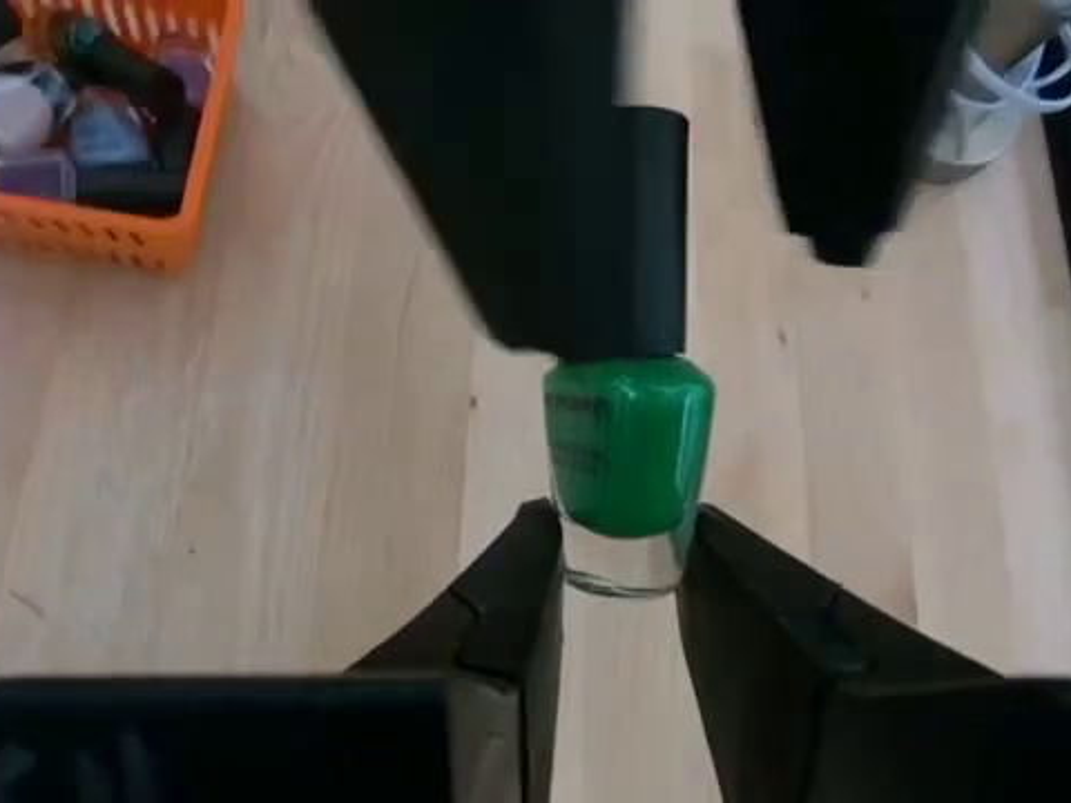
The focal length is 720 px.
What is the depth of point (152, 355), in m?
0.243
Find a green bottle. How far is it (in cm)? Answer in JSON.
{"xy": [625, 404], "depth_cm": 8.1}
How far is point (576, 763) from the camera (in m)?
0.240
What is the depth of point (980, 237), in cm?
34.6
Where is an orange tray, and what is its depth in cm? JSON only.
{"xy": [150, 244], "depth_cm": 22.0}
